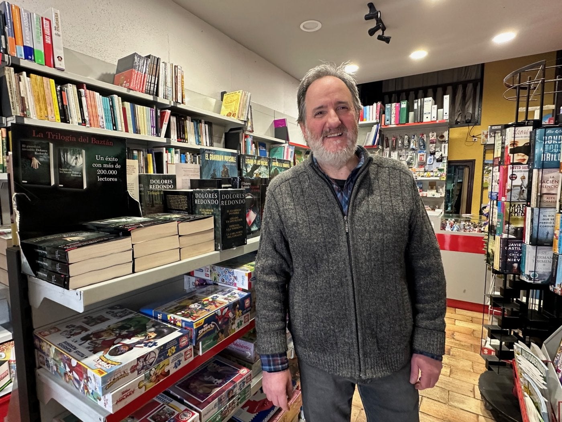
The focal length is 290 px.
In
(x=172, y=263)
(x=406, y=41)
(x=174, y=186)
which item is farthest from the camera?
(x=406, y=41)

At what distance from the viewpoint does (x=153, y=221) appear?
1.01m

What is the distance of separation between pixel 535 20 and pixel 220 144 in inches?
139

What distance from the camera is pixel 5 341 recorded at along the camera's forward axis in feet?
4.82

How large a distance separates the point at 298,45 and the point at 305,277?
3.30m

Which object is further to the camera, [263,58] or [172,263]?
[263,58]

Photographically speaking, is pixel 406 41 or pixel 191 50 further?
pixel 406 41

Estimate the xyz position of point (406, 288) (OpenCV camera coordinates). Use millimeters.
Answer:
(470, 290, 1089)

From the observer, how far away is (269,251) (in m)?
1.14

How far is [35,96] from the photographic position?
157 cm

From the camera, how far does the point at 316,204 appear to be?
1081 millimetres

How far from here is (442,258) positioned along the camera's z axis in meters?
3.73

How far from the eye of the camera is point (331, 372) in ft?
3.48

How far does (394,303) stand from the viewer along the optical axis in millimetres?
1046

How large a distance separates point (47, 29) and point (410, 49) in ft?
12.2

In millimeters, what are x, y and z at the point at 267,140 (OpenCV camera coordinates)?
(-171, -925, 3826)

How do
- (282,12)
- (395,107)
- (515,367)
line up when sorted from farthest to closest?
(395,107) > (282,12) > (515,367)

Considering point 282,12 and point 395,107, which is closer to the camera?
point 282,12

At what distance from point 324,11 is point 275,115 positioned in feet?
5.14

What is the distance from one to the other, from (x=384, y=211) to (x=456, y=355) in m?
2.47

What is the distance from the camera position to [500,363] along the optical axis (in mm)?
2158

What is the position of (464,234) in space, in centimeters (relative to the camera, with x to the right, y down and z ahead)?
(227, 29, 361)

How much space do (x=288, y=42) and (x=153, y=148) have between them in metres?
2.16
